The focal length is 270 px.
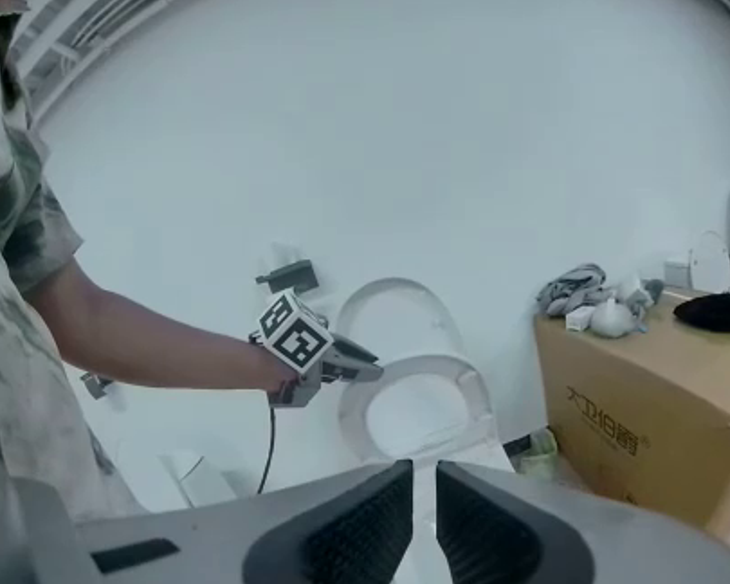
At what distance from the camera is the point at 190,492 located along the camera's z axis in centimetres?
81.2

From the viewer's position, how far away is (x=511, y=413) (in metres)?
1.003

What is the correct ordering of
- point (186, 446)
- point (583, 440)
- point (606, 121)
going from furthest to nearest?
1. point (186, 446)
2. point (606, 121)
3. point (583, 440)

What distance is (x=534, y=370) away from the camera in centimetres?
97.3

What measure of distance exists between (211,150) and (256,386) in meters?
1.001

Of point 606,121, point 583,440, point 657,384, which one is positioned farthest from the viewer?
point 606,121

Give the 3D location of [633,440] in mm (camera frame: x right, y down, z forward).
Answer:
(684, 375, 424)

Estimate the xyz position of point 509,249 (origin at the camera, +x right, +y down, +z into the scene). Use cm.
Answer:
(53.1, -17.2, 92.7)

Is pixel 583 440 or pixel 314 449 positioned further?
pixel 314 449

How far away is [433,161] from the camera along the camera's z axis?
91.9cm

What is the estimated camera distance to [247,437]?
43.45 inches

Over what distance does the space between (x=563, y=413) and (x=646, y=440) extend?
1.540 ft

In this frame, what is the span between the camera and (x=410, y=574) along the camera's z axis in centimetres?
41.7

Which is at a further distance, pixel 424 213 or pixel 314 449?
pixel 314 449

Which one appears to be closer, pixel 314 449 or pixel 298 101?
pixel 298 101

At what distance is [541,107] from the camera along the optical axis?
0.850m

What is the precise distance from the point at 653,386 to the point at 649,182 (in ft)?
3.643

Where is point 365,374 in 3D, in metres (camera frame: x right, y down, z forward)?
(-0.003, 0.130, 0.424)

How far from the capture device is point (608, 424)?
0.529m

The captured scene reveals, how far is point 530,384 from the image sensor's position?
3.221 feet

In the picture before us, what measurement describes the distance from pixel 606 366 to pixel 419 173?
2.831ft

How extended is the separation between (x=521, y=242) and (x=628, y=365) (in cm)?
59.7

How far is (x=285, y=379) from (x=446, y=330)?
512mm
